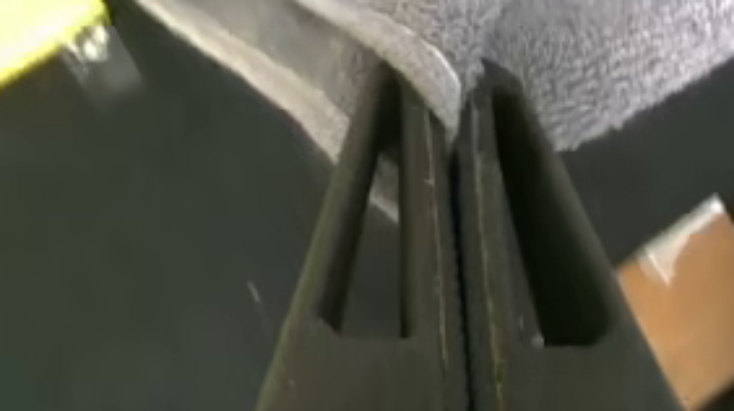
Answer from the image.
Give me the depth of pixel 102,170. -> 27.0 centimeters
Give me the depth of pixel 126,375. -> 28.0 centimeters
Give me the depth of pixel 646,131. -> 34.9 centimeters
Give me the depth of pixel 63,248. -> 26.8 centimeters
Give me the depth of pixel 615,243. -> 34.8 centimeters
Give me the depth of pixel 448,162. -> 11.8 centimeters
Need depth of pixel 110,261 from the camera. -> 27.4 centimeters
